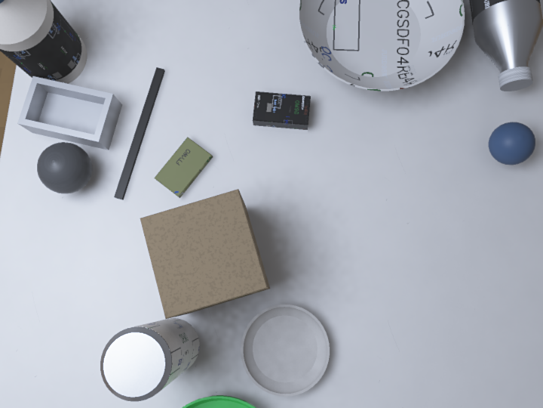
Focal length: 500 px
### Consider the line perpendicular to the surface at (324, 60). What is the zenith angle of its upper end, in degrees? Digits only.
53

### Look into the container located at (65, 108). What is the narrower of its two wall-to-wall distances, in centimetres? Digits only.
4.0

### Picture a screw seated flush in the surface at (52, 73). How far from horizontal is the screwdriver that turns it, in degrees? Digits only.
0

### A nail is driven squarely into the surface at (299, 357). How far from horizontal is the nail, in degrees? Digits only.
90

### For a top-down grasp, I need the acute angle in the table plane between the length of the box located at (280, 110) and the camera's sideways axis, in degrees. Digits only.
5

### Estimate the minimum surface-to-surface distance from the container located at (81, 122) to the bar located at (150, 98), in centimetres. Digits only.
2.3

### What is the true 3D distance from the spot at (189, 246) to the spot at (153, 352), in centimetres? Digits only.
9.2

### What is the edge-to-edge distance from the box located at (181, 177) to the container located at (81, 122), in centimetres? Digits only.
6.0

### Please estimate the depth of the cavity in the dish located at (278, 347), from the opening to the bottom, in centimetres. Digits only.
1.0

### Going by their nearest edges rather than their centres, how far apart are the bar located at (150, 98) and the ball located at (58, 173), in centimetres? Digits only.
2.7

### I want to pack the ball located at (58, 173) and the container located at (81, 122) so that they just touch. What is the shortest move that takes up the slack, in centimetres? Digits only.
0.7

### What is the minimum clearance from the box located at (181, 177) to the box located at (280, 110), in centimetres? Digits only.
5.4

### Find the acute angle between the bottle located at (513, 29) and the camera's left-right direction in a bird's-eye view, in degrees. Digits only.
87

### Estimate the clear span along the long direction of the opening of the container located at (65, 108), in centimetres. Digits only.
7.4

